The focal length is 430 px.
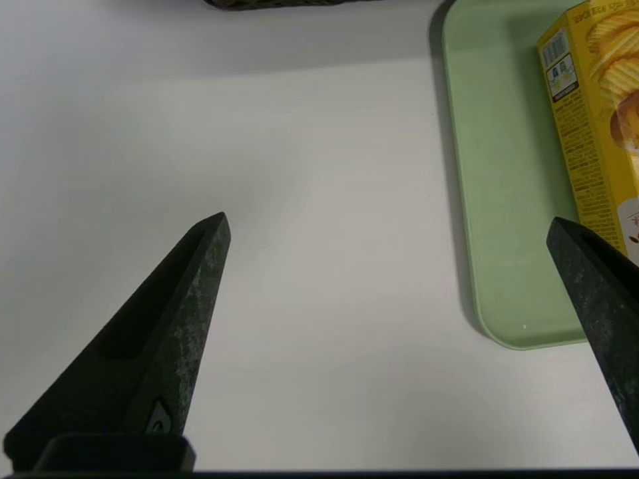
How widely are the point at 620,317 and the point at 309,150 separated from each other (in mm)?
262

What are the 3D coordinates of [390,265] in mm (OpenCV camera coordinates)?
(53, 19, 316)

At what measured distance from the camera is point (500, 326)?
30.9 cm

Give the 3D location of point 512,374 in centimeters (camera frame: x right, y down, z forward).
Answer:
(14.5, 10.1, 30.8)

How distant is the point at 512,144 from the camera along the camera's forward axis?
1.031ft

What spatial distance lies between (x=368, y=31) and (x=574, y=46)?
0.145 m

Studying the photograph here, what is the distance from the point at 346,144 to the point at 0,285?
27.3 centimetres

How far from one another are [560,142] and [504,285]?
118mm

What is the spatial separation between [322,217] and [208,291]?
21.7 centimetres

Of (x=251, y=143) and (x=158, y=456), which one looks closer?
(x=158, y=456)

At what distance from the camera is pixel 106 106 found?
13.06 inches

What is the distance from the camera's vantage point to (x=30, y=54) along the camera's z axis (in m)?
0.336

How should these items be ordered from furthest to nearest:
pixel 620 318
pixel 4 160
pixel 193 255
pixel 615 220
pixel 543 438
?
pixel 4 160 → pixel 543 438 → pixel 615 220 → pixel 193 255 → pixel 620 318

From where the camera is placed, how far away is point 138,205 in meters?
0.327

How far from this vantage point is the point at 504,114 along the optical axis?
316 millimetres

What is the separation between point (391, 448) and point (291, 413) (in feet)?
0.256

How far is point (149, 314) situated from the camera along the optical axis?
0.284 ft

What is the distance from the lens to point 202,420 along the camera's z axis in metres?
0.318

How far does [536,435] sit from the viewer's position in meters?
0.305

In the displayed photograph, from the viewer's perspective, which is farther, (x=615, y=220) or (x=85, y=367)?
(x=615, y=220)

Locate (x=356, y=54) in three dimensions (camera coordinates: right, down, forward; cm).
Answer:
(2.9, -14.0, 32.5)

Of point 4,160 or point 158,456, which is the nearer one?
point 158,456

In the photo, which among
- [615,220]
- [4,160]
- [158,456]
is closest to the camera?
[158,456]
